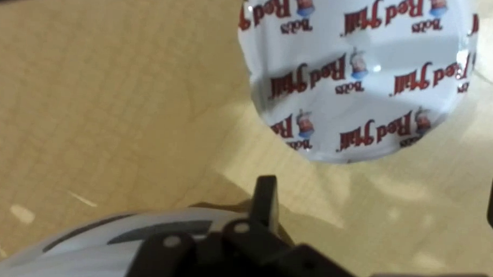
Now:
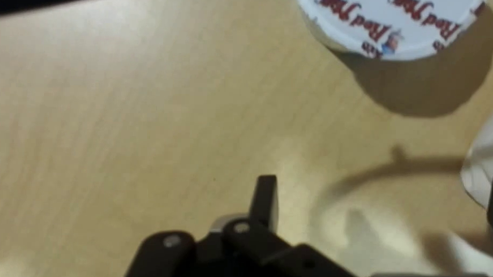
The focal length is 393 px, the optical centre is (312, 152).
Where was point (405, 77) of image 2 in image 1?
out of view
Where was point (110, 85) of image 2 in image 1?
out of view
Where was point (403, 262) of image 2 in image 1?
out of view
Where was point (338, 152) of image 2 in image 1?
out of view
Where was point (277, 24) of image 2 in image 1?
out of view
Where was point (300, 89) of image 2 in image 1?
out of view
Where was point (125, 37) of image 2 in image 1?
out of view
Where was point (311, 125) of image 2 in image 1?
out of view
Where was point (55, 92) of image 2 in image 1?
out of view
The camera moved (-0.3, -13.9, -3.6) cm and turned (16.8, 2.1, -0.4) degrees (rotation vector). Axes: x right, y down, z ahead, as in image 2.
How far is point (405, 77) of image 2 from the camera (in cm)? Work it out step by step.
Same point in image 1: out of view, so can't triangulate
Estimated depth: about 26.3 cm
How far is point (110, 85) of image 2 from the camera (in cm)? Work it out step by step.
Same point in image 1: out of view, so can't triangulate
Estimated depth: about 24.6 cm
